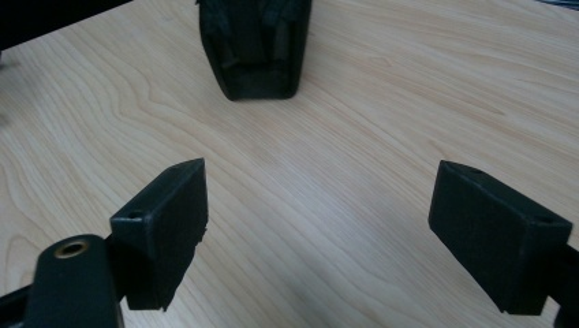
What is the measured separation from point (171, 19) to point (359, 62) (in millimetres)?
220

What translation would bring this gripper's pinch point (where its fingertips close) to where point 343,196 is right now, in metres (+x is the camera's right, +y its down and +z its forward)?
(0.023, 0.013, 0.063)

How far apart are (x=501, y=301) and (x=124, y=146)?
0.225 metres

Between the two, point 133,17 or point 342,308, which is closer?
point 342,308

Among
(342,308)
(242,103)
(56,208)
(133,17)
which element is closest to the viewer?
(342,308)

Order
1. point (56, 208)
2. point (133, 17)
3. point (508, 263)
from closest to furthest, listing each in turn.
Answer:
point (508, 263) < point (56, 208) < point (133, 17)

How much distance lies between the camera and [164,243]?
70 millimetres

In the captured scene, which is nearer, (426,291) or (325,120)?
(426,291)

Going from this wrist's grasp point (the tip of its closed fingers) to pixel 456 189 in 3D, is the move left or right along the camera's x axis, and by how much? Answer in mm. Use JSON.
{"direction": "right", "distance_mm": 40}

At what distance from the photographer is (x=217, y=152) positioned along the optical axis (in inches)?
7.99

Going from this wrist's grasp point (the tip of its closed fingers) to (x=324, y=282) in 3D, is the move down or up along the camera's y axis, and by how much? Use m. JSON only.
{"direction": "down", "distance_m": 0.052}

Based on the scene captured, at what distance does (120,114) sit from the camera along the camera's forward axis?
0.235 meters

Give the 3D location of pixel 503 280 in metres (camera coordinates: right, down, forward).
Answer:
(0.051, 0.028, 0.070)

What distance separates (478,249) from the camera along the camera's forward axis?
0.256 ft

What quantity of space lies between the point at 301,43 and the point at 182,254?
17.1 centimetres

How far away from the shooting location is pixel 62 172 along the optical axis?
0.200 meters

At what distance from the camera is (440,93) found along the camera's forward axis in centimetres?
22.7

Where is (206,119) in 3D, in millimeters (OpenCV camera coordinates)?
(-62, -33, 225)

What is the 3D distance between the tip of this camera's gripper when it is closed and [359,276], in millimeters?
65

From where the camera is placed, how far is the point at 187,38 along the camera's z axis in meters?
0.303

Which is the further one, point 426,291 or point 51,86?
point 51,86

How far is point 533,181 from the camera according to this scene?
0.571 ft

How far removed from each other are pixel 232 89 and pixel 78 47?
209 mm

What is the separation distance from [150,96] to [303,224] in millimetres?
173

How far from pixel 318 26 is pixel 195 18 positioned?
139 millimetres

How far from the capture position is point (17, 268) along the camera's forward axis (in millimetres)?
160

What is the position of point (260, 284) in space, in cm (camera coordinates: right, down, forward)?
(-1.4, 6.0, 14.7)
